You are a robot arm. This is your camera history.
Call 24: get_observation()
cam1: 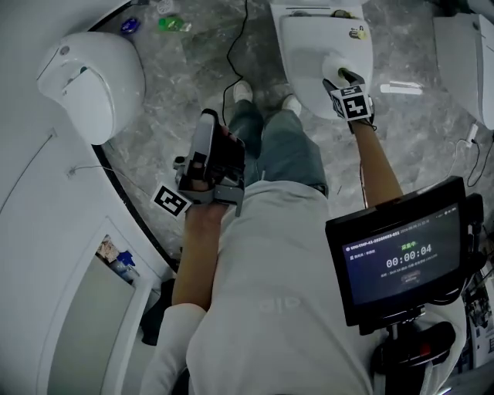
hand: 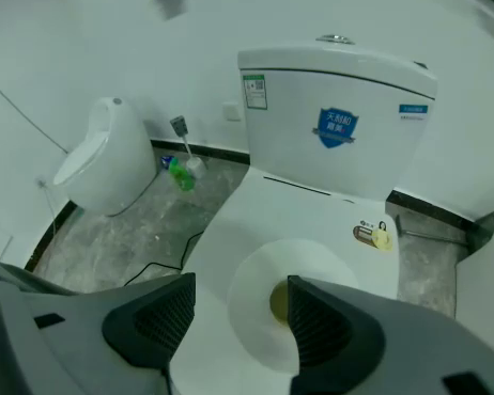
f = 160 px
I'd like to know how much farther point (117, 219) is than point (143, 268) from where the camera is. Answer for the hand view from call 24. Point (117, 219) sits 18.2 centimetres further back.
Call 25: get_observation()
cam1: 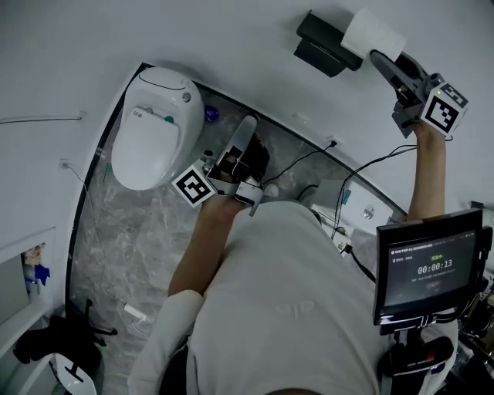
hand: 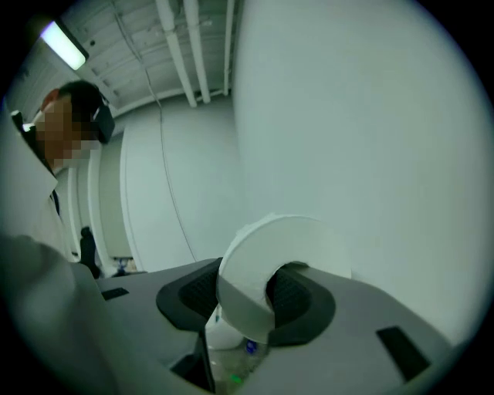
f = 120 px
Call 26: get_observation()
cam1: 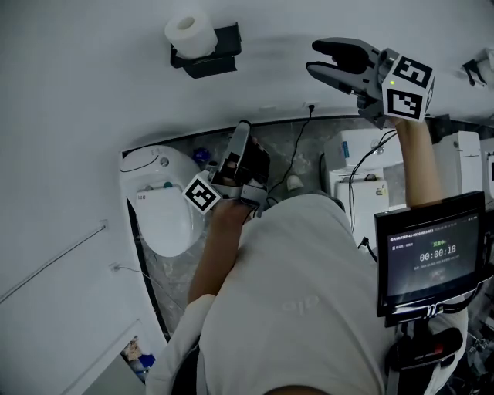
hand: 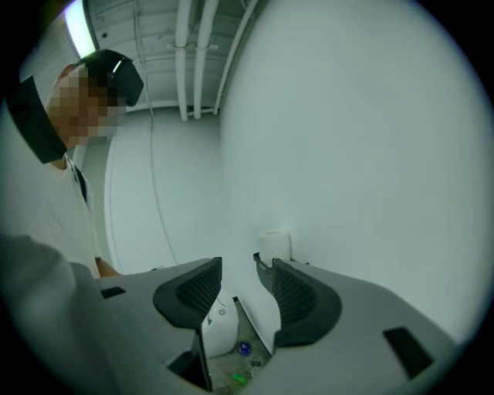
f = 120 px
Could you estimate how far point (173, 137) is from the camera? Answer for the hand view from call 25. Maybe 100.9 centimetres.
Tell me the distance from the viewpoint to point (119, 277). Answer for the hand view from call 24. Its depth is about 66.3 centimetres.
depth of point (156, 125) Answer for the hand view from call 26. It's roughly 86.5 centimetres from the lens.
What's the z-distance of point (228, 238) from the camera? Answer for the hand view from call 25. About 109.5 centimetres from the camera.
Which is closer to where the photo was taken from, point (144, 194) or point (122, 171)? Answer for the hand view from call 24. Closer: point (122, 171)
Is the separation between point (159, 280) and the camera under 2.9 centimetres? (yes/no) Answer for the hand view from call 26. no
